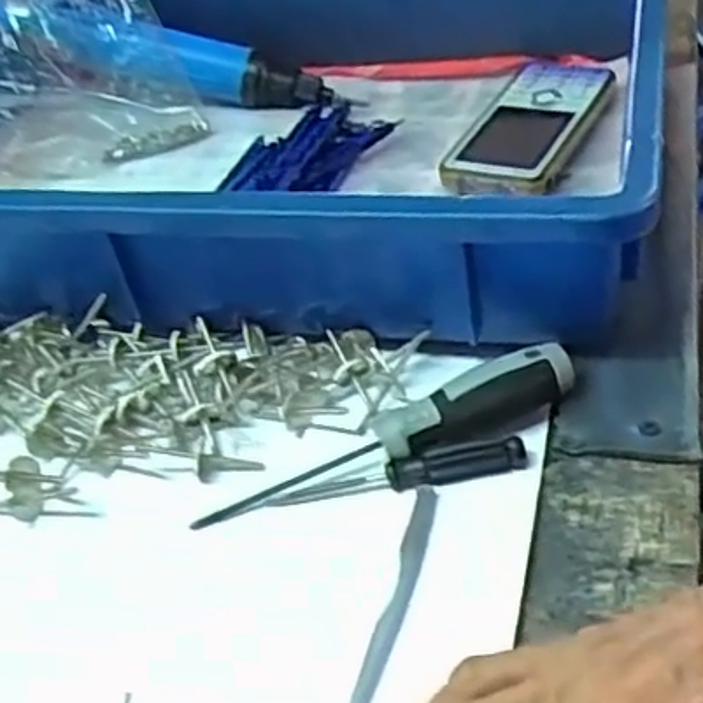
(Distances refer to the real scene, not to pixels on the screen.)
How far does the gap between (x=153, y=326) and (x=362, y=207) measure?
0.13 m

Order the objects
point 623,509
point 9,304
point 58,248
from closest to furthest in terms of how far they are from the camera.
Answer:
1. point 623,509
2. point 58,248
3. point 9,304

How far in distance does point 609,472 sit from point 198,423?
16.0 cm

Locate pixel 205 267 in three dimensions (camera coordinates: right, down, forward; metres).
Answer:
(-0.061, -0.035, 0.415)

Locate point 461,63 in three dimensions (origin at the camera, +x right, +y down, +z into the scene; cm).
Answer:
(6.9, -18.1, 61.1)

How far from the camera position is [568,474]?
1.152ft

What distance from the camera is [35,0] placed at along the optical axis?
0.60 meters

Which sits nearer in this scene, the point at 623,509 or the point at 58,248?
the point at 623,509

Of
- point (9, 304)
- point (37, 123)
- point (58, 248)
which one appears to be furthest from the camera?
point (37, 123)

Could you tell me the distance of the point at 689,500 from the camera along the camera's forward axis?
0.33 m

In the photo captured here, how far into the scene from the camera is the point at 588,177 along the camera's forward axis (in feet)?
1.60

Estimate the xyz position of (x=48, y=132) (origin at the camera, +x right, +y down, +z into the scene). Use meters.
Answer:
(-0.181, -0.131, 0.598)

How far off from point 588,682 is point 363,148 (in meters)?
0.39

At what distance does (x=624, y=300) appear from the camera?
404 millimetres

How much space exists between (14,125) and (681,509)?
1.454 ft

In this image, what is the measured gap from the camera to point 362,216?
366mm

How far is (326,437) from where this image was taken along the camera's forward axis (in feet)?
1.28

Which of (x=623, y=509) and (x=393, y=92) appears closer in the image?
(x=623, y=509)

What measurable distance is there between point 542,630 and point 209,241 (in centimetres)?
19.7

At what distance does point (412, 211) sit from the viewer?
36.0 centimetres

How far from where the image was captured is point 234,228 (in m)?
0.38

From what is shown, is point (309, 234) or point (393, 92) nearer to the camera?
point (309, 234)

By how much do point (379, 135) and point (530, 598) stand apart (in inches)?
12.46
